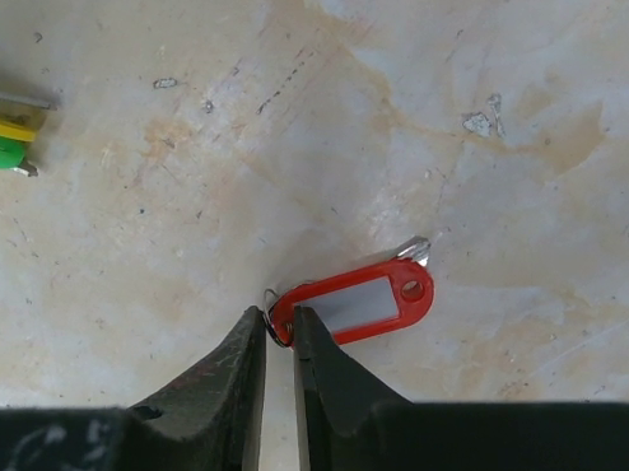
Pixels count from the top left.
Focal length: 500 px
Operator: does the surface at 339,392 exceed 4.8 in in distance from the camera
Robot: No.
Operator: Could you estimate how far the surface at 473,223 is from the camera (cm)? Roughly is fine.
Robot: 15 cm.
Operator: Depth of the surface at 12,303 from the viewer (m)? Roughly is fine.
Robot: 0.15 m.
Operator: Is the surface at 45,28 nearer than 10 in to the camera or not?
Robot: Yes.
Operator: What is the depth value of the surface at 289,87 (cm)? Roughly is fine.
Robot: 14 cm.
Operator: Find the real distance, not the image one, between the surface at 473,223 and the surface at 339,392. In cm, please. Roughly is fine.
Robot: 8 cm.
